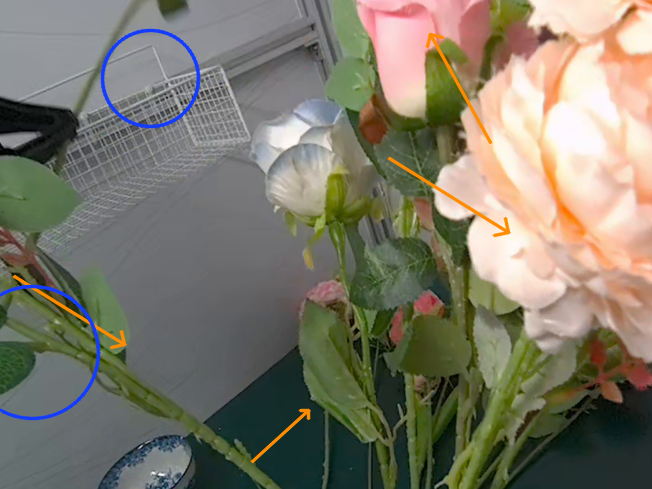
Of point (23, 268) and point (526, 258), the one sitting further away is point (23, 268).
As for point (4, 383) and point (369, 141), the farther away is point (369, 141).
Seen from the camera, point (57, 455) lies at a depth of 787 millimeters.
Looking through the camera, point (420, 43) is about 217 millimeters away.
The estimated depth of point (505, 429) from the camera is 211 millimeters.
